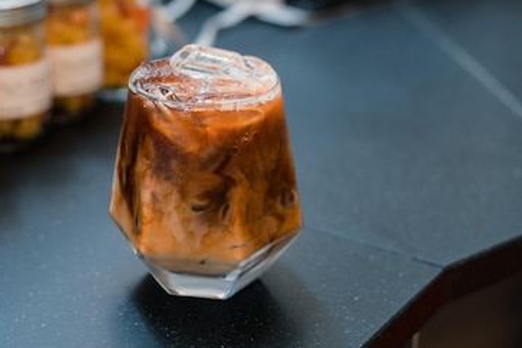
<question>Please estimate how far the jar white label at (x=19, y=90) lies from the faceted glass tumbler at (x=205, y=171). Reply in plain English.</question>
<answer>About 21.0 cm, straight-line.</answer>
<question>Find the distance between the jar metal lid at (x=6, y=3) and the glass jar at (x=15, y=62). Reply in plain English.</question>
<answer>roughly 3.5 cm</answer>
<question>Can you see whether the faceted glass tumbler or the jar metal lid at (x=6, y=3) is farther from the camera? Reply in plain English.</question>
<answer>Looks like the jar metal lid.</answer>
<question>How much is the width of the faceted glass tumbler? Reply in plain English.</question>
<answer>Approximately 9.0 cm.</answer>
